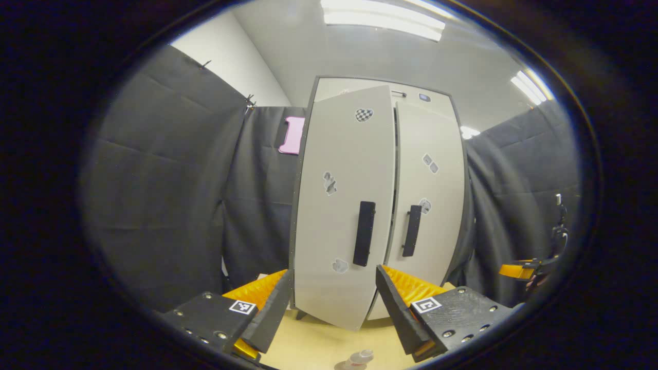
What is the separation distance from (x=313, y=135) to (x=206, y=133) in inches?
24.12

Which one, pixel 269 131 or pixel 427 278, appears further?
pixel 269 131

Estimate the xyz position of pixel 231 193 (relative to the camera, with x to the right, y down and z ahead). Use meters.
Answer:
(-0.558, 0.042, 0.814)

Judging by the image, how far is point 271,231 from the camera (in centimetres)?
82.5

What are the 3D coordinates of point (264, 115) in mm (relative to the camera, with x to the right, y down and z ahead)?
(-420, -526, 912)

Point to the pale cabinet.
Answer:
[354, 87]

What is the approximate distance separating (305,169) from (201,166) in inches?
22.64

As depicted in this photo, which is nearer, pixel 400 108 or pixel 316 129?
pixel 400 108

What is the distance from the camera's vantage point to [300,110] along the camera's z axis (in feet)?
3.086

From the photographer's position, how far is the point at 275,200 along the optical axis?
85.1cm

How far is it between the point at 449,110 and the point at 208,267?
1237 millimetres

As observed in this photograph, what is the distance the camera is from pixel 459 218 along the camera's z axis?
328 millimetres

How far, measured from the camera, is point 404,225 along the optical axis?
321mm

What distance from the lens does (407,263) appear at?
314mm

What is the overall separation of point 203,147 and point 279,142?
0.449 meters

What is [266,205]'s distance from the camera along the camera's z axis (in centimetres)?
84.2

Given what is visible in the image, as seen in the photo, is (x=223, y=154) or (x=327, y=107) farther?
(x=223, y=154)

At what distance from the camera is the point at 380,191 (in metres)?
0.339

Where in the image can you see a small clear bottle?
[360, 358]
